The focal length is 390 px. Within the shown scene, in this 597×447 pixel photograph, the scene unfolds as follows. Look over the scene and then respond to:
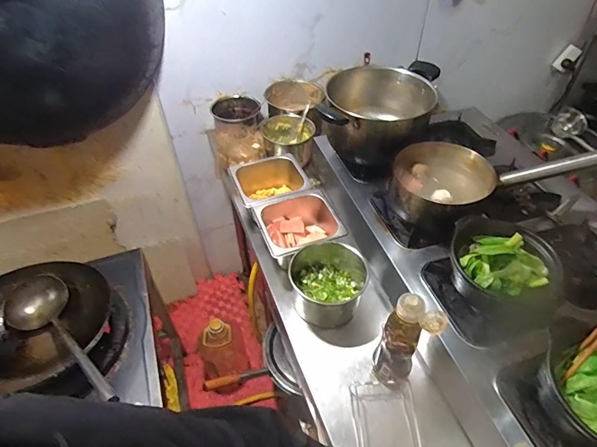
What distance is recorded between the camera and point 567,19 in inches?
57.44

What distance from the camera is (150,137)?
1203mm

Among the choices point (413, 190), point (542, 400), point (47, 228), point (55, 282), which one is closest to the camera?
point (542, 400)

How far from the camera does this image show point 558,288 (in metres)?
0.61

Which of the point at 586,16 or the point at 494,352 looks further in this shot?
the point at 586,16

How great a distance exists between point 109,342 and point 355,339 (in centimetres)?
53.7

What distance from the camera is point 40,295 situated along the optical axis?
0.88 metres

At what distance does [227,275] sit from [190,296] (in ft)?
0.56

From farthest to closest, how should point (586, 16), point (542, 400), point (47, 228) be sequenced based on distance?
point (586, 16) > point (47, 228) > point (542, 400)

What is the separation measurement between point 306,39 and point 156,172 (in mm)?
646

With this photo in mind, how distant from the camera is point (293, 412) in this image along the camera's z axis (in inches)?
54.11

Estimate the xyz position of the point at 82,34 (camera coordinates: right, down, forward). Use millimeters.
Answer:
(-440, -386, 785)

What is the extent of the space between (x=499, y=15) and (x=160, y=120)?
1215 millimetres

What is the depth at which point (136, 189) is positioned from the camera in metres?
1.27

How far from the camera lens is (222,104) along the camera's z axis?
1.20m

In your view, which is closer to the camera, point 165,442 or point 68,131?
point 165,442

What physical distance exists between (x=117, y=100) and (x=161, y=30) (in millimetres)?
216

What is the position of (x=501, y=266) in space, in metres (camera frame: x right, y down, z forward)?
(0.330, 0.070, 0.629)

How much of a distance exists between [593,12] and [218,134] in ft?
4.89

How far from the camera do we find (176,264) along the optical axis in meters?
1.49

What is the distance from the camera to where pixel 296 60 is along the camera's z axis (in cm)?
124.3

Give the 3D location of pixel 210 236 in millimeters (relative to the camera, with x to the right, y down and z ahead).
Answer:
(-352, 51, 1543)

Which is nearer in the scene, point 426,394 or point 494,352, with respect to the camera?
point 494,352
